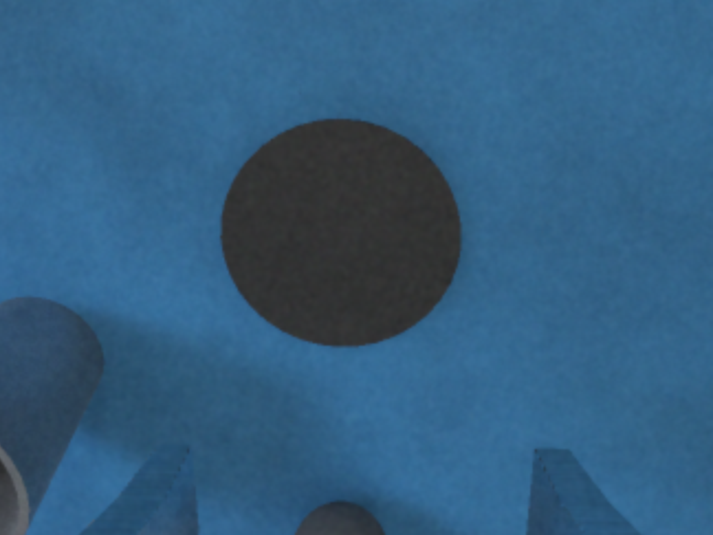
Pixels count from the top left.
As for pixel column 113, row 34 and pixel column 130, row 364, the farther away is pixel column 130, row 364.
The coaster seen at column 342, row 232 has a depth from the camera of 0.22 m.
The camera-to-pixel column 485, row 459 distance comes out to 0.26 m.
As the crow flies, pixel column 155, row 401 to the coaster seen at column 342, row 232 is 0.12 m.
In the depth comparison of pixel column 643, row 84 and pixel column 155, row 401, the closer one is pixel column 643, row 84.
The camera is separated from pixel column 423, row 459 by 0.26 m.
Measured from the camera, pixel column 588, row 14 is 0.19 m away.
